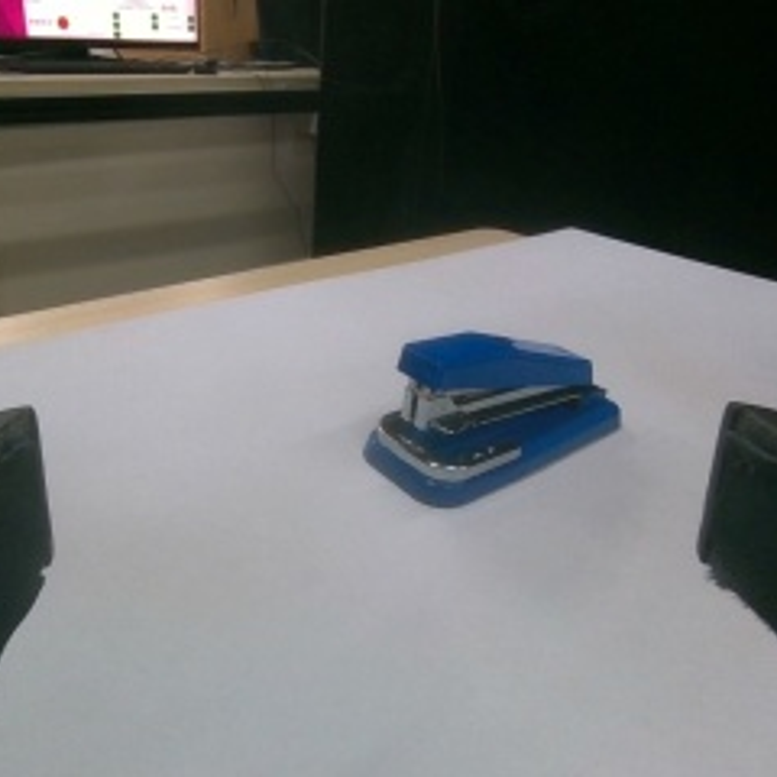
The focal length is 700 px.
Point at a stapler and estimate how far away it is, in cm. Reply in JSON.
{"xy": [503, 406], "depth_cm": 31.7}
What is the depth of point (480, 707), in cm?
20.3
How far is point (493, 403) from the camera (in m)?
0.316
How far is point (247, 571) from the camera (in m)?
0.250
